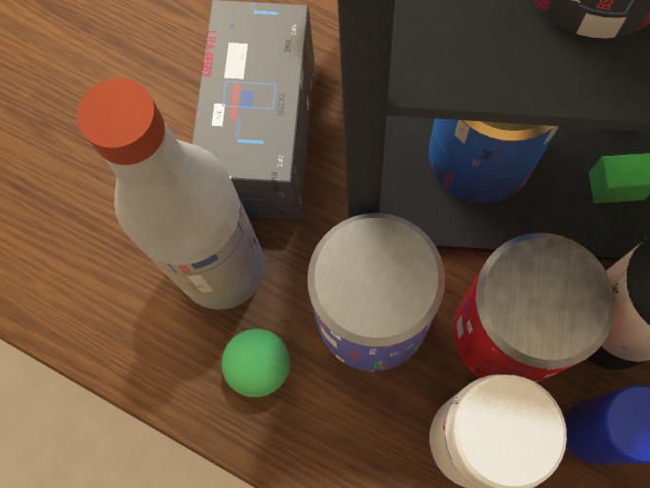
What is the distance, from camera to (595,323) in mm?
381

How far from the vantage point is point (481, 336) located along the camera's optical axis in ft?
1.316

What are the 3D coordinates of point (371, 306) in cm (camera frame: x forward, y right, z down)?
(38.9, 2.5, 3.3)

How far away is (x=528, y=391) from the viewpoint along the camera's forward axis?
0.364 meters

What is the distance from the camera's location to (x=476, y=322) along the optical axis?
1.313ft

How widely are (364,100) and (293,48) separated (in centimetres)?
20.1

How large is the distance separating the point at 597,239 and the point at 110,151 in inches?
13.39

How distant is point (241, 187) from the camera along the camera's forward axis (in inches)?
18.41

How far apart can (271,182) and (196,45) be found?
170 millimetres

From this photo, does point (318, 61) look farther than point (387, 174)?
Yes

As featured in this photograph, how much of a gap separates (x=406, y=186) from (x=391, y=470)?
0.623 ft

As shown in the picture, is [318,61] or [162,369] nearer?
[162,369]

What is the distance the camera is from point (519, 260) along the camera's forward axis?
0.392 meters

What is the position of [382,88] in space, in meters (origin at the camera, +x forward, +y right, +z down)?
(0.290, 0.023, -0.061)

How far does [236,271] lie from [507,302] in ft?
0.524

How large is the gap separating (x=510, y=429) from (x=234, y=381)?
0.576ft

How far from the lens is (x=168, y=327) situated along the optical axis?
503 mm

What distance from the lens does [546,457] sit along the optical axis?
1.165ft

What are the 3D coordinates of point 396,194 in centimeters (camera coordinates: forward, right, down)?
(51.4, 5.0, -3.5)

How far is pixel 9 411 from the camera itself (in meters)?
1.166
